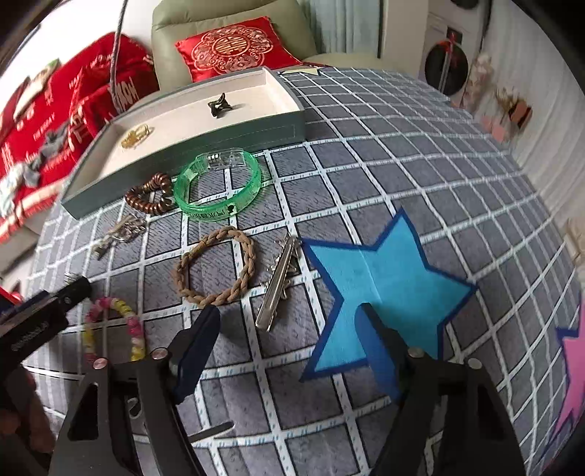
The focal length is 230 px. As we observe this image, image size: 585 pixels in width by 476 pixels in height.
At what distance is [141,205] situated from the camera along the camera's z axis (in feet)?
0.538

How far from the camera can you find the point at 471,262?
5.12 inches

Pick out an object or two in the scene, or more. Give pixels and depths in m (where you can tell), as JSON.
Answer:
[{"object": "long silver hair clip", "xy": [277, 286], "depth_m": 0.130}, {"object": "pastel bead bracelet", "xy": [109, 329]}, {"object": "braided tan ring", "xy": [216, 271]}, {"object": "pink star", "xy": [570, 366]}, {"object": "blue paper star", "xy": [395, 286], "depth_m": 0.128}]

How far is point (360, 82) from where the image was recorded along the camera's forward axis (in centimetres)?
30.7

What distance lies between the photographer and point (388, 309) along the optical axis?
0.398 ft

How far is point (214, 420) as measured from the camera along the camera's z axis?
3.71 inches

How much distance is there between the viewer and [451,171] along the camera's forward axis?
179mm

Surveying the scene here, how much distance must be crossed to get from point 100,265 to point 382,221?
0.785ft

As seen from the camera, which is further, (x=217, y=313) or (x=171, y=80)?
(x=171, y=80)

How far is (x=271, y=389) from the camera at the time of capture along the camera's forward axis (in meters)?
0.104

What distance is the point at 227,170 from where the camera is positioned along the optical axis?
19.1 centimetres

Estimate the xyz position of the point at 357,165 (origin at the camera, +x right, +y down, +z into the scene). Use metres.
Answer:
(0.063, -0.075, 0.184)

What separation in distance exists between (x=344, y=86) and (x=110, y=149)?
1.311ft

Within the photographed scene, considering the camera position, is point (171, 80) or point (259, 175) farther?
point (171, 80)

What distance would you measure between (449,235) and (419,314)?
0.240ft

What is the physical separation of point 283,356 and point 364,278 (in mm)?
67

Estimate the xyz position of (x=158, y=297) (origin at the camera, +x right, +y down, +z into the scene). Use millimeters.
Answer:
(-88, 33, 134)

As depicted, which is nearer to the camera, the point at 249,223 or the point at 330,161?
the point at 249,223
